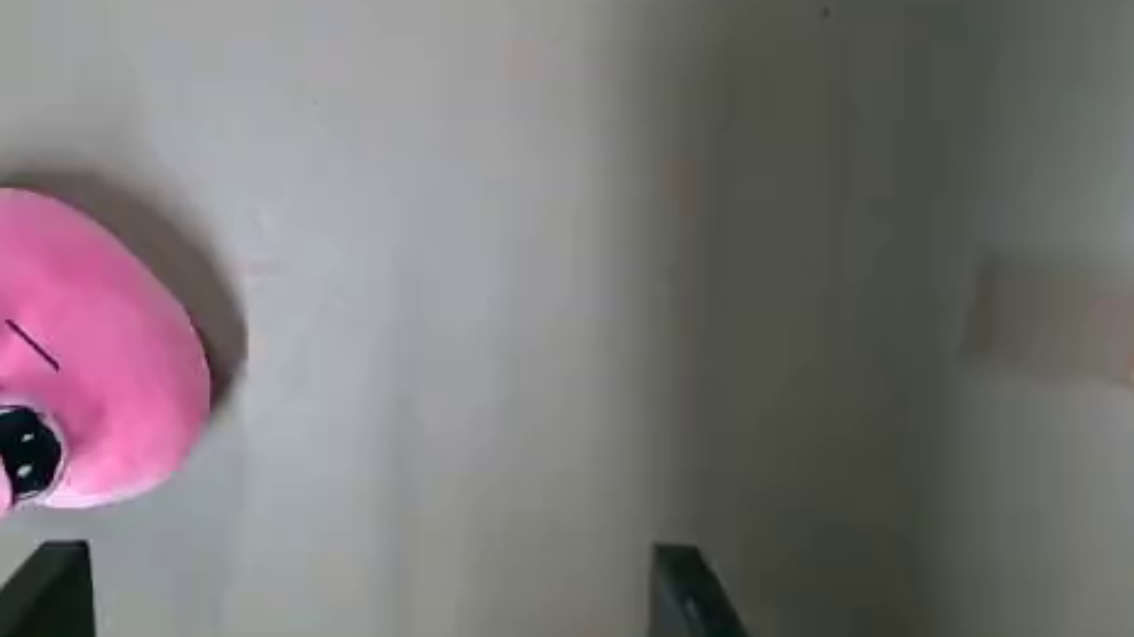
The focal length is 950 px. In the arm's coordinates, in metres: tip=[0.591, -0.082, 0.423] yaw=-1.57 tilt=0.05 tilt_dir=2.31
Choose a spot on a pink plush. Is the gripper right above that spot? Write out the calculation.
Pink plush: at (35, 386)
Where the gripper would land: (453, 220)
Gap right in the picture ≈ -0.205 m
Gap up in the picture ≈ -0.066 m
Picture right, in the arm's axes = (cos(yaw), sin(yaw)) = (cos(-1.57), sin(-1.57)) = (0.001, -1.000)
Picture up, in the arm's axes = (-sin(yaw), cos(yaw)) = (1.000, 0.001)
Move = gap right * picture right + gap up * picture up = -0.205 * (0.001, -1.000) + (-0.066) * (1.000, 0.001) = (-0.066, 0.205) m
New position = tip + move = (0.591, -0.082) + (-0.066, 0.205) = (0.525, 0.123) m
Distance to move = sqrt((-0.066)^2 + 0.205^2) = 0.215 m
Lined up (within 0.02 m)? 0.215 >= 0.02, so no
